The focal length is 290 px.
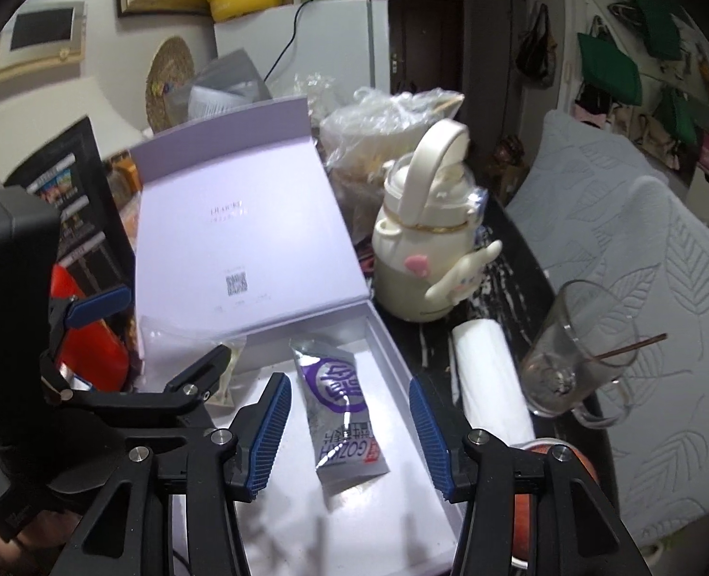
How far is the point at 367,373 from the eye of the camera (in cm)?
26.4

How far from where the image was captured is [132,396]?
9.2 centimetres

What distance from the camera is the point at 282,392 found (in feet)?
0.342

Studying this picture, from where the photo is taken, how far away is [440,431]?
0.258 ft

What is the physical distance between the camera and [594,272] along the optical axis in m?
0.326

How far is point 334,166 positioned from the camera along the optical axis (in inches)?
12.13

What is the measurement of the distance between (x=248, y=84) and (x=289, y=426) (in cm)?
46.9

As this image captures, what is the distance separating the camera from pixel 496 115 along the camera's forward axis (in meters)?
2.361

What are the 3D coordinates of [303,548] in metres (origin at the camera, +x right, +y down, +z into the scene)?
(-0.038, 0.193, 0.153)

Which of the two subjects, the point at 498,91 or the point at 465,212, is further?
the point at 498,91

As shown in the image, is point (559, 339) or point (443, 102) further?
point (443, 102)

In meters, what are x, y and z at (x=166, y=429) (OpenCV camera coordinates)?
(-0.074, 0.055, 0.089)

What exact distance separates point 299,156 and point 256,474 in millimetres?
321

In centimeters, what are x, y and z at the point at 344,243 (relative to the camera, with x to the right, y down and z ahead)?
(-0.9, -4.2, 27.4)

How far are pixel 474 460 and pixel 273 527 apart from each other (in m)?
0.193

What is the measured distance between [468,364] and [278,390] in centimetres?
19.4

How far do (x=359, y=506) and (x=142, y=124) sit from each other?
2.648 feet

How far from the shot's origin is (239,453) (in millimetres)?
69

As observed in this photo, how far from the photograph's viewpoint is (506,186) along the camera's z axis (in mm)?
1878

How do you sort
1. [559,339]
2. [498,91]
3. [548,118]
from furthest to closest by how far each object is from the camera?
[498,91]
[548,118]
[559,339]

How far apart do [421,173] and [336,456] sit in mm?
201

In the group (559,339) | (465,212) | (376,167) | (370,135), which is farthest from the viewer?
(376,167)
